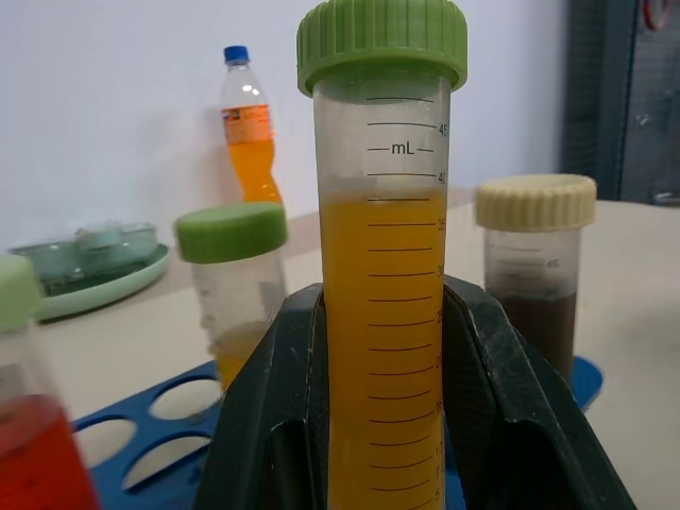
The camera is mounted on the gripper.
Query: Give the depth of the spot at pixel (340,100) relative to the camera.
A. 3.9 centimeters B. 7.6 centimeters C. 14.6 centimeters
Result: B. 7.6 centimeters
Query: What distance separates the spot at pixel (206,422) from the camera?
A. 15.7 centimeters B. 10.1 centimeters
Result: A. 15.7 centimeters
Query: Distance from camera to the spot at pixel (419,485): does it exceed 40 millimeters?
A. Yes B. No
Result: A. Yes
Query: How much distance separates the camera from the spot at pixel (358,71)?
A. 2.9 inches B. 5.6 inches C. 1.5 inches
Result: A. 2.9 inches
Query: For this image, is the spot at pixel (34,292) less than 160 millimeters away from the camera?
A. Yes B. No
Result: A. Yes
